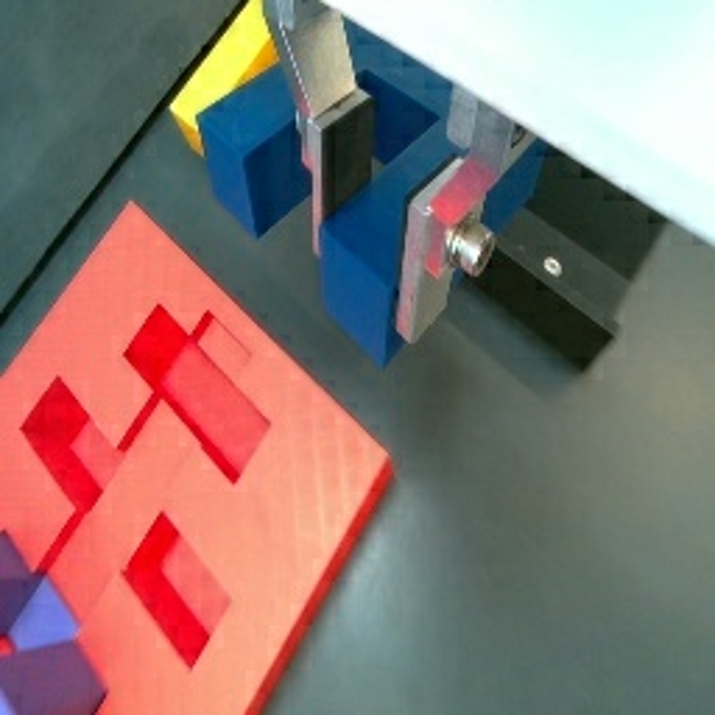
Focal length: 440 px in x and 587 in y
1. Of the spot at column 202, row 127 and the spot at column 249, row 420, which has the smaller depth?
The spot at column 202, row 127 is closer to the camera.
2. Of the spot at column 358, row 420 and the spot at column 300, row 62, which has the smaller depth?
The spot at column 300, row 62 is closer to the camera.
3. Of the spot at column 297, row 562 and the spot at column 451, row 43, which has the smaller depth?
The spot at column 451, row 43 is closer to the camera.
4. is the spot at column 143, row 76 further away than 0.17 meters from cam
Yes
5. how far is the spot at column 358, row 420 from the spot at column 300, row 62 in real life
Use m.
About 0.202 meters.
6. I need the actual distance from the spot at column 451, row 43 to the spot at column 202, row 127, not the on-screen one. Use m.
Roughly 0.140 meters.
7. From the spot at column 249, row 420, how far is the spot at column 297, row 562 in m?
I get 0.096 meters.
